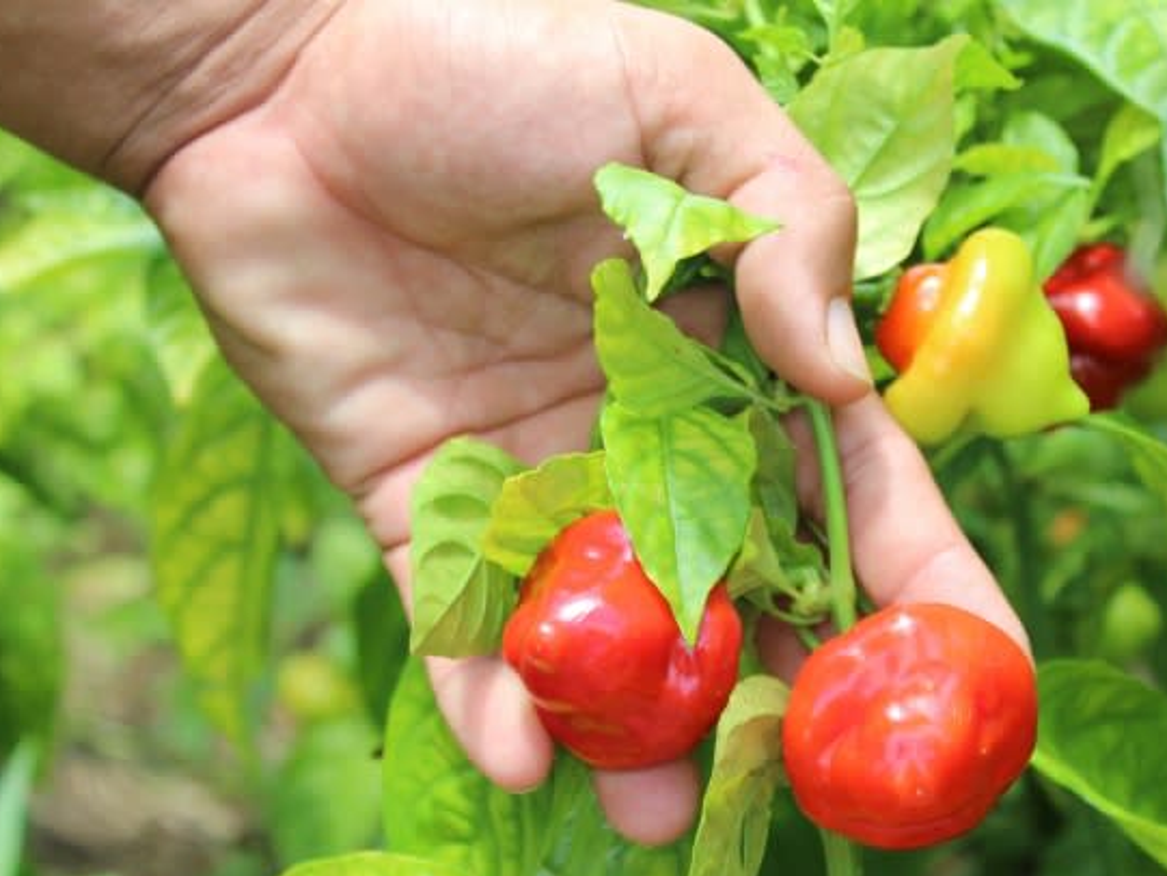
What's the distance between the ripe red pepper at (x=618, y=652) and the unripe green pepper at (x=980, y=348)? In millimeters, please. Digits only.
91

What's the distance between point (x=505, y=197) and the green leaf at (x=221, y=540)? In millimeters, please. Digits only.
160

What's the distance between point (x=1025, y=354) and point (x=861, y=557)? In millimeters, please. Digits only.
51

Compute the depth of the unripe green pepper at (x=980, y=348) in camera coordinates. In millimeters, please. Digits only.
551

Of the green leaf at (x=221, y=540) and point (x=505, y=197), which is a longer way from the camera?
green leaf at (x=221, y=540)

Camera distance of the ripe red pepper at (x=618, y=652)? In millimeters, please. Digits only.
534

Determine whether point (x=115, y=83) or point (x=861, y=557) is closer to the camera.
point (x=861, y=557)

